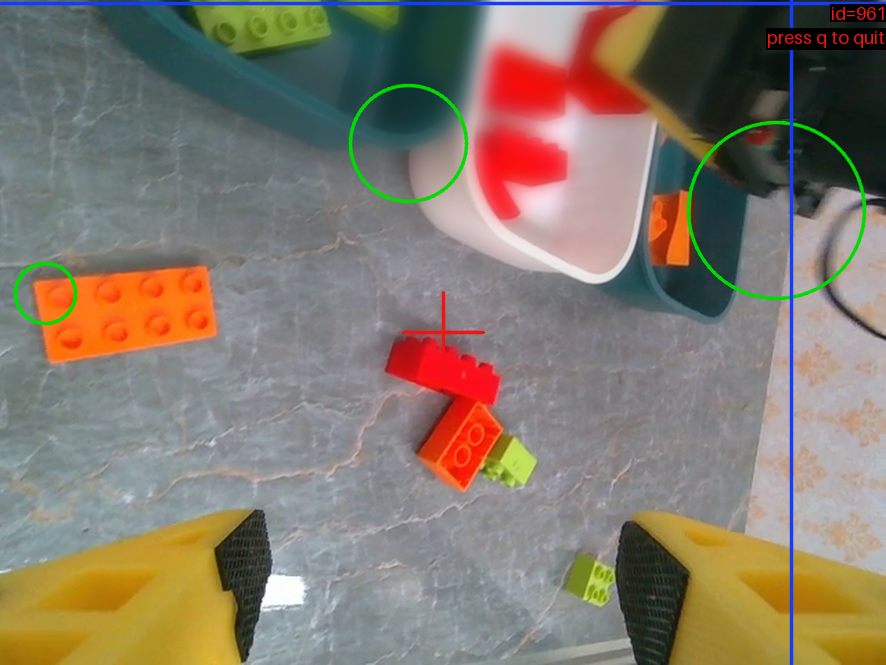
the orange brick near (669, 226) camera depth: 18 inches.
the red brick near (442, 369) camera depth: 12 inches.
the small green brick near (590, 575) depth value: 17 inches.
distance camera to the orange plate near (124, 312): 9 inches.
